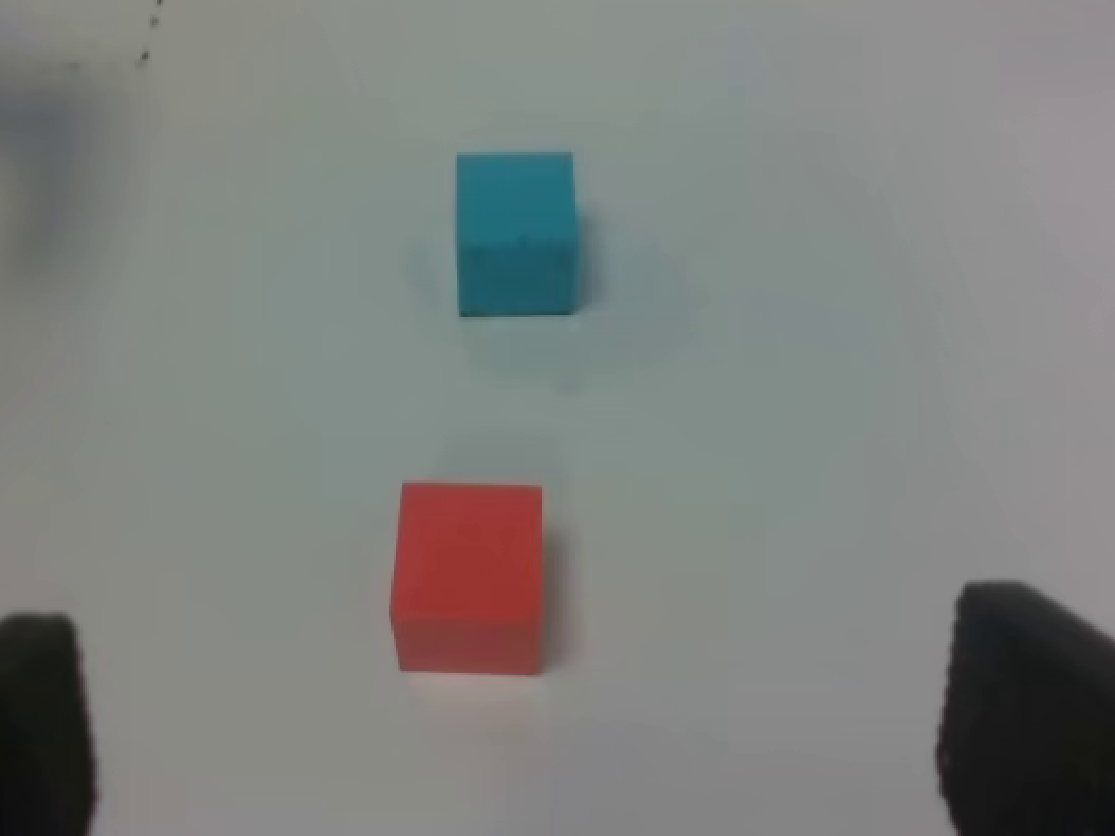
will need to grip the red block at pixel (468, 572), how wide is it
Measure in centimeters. approx. 3.8 cm
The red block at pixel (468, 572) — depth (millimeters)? approx. 325 mm
